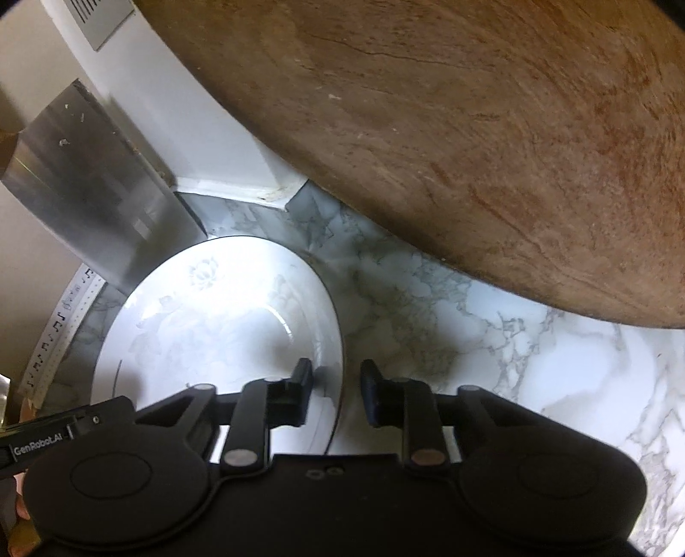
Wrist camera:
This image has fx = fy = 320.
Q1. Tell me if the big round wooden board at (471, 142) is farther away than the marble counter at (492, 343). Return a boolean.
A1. False

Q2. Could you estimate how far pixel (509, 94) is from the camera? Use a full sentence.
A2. By my estimate, pixel (509, 94) is 6.9 cm from the camera.

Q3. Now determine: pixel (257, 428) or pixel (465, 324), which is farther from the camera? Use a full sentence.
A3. Between pixel (257, 428) and pixel (465, 324), the greater distance from the camera belongs to pixel (465, 324).

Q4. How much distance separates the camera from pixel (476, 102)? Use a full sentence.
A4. The photo places pixel (476, 102) at a depth of 7.7 cm.

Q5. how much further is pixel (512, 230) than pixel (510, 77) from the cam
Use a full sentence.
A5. The depth offset of pixel (512, 230) relative to pixel (510, 77) is 5.6 cm.

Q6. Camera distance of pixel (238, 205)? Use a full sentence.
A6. The distance between the lens and pixel (238, 205) is 21.2 cm.

